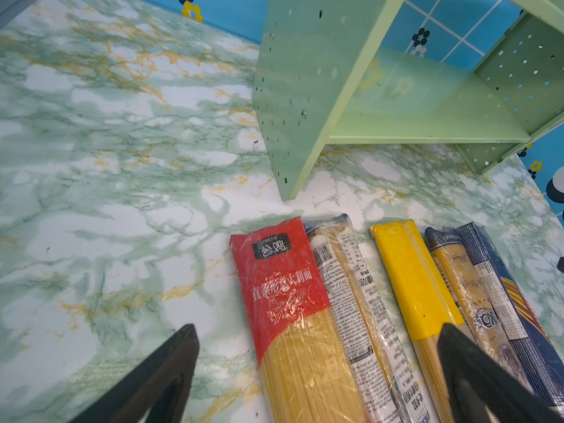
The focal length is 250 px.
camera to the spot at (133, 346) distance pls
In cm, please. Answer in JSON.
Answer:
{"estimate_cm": 23.1}
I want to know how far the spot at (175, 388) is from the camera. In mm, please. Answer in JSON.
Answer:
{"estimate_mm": 94}
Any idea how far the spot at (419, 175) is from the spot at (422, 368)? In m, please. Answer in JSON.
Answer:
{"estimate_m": 0.319}
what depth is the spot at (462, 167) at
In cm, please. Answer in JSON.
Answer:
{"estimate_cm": 52.9}
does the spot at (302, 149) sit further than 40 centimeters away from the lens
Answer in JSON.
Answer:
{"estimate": false}
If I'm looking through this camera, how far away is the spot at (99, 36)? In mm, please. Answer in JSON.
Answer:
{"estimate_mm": 387}
